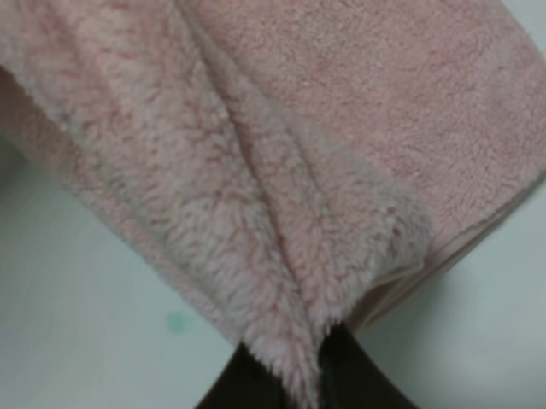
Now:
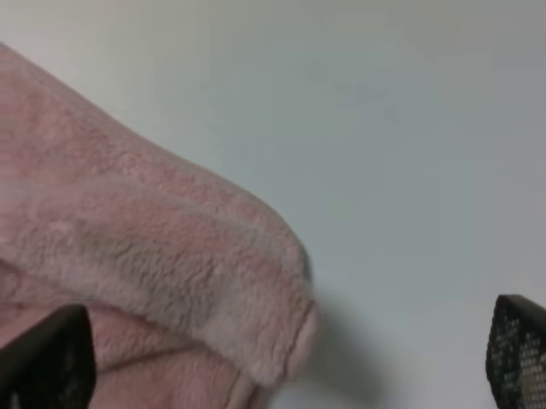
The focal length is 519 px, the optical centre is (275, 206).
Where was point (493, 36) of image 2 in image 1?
out of view
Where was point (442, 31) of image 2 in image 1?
out of view
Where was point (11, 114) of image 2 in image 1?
out of view
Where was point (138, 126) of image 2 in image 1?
out of view
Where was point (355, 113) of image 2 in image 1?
out of view
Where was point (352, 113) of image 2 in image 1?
out of view
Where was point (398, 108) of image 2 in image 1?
out of view
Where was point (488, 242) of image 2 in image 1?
out of view
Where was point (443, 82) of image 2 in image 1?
out of view
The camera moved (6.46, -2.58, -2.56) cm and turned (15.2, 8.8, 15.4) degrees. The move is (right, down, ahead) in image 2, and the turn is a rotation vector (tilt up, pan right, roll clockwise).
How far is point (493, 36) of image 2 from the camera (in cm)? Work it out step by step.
In image 1: out of view, so can't triangulate
Estimated depth ≈ 26.6 cm
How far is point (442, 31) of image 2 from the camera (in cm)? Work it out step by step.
In image 1: out of view, so can't triangulate
Estimated depth ≈ 26.4 cm
